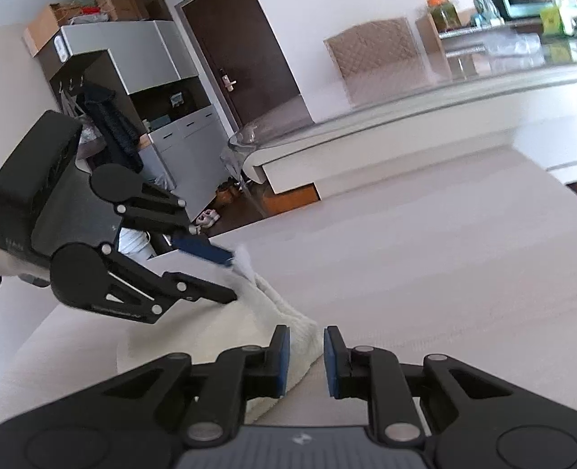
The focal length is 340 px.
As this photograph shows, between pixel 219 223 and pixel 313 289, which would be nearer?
pixel 313 289

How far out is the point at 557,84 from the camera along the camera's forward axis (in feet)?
0.81

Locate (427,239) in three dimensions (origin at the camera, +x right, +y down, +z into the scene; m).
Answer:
(0.103, 0.003, 0.236)

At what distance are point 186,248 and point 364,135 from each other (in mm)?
212

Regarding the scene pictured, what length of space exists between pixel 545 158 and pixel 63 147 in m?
0.47

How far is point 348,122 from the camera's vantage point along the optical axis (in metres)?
0.33

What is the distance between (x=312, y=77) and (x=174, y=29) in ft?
6.72

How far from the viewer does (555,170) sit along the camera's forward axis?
12.33 inches

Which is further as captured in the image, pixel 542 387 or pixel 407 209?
pixel 407 209

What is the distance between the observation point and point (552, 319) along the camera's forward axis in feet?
0.41

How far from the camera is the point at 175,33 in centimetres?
273.6

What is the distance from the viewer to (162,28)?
2.57 metres

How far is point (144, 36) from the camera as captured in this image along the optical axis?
7.664 ft

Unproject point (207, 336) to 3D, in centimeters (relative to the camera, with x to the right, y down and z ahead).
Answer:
(-5.5, 6.8, 21.3)

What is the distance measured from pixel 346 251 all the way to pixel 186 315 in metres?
0.14

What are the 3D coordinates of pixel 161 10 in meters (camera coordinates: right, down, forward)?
(-1.284, -2.249, 2.629)

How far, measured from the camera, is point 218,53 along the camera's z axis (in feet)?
9.94

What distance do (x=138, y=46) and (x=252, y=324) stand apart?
288.9 cm

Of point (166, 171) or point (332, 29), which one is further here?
point (166, 171)

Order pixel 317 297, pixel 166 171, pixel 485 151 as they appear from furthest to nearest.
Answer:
1. pixel 166 171
2. pixel 485 151
3. pixel 317 297

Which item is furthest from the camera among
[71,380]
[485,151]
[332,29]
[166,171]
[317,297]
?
[166,171]

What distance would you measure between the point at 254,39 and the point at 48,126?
330.3 cm

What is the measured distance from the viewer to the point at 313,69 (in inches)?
64.02
